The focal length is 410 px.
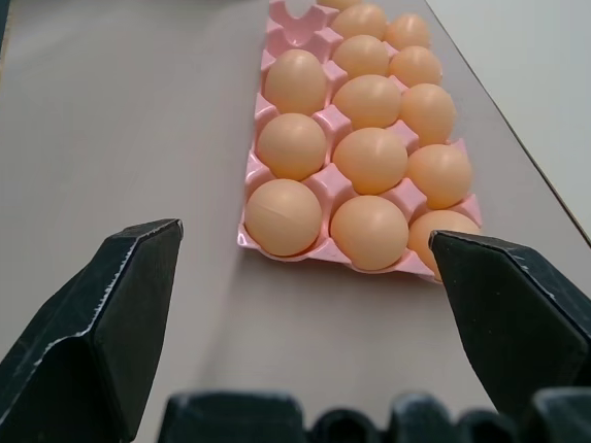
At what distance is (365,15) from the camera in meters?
0.309

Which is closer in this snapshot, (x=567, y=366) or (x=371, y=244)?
(x=567, y=366)

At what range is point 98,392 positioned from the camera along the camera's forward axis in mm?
61

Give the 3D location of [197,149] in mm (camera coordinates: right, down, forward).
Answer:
(-62, -46, 257)

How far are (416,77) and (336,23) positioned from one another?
0.079 meters

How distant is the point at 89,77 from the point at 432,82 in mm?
239

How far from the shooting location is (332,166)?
227mm

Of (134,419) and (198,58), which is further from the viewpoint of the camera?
(198,58)

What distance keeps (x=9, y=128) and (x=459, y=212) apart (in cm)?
26.9

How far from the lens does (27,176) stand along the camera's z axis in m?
0.219

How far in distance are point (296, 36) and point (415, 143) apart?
0.147 m

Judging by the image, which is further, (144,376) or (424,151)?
(424,151)

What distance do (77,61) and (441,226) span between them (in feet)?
0.862

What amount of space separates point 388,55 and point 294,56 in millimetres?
76

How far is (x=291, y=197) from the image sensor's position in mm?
200

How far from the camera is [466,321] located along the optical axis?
0.090 meters

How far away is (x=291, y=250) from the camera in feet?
0.657

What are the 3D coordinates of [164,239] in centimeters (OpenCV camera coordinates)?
(-2.9, 0.4, 8.9)

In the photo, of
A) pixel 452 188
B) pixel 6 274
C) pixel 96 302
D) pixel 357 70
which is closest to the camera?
pixel 96 302

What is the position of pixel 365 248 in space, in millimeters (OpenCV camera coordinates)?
(35, 13, 203)

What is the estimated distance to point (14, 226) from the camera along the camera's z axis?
0.664ft

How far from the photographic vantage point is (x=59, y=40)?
282 millimetres

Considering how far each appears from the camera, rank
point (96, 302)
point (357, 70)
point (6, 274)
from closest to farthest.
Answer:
point (96, 302) → point (6, 274) → point (357, 70)
